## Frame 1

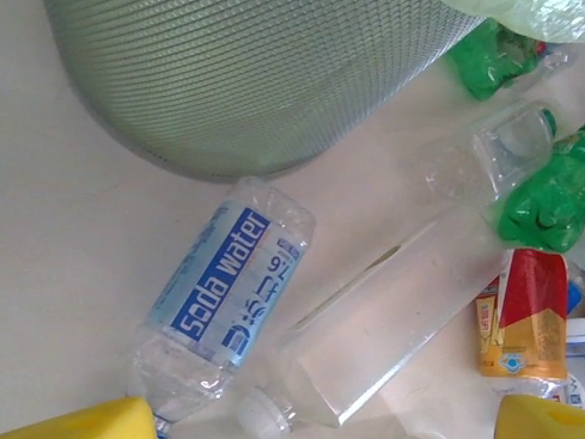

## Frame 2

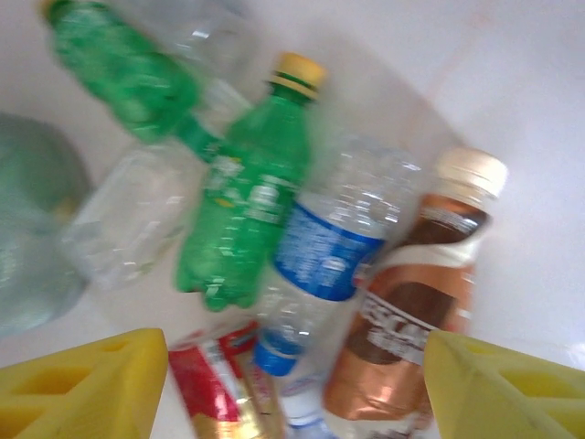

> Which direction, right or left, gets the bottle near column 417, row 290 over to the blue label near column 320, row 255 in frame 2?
left
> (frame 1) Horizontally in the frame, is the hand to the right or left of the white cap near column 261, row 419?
right
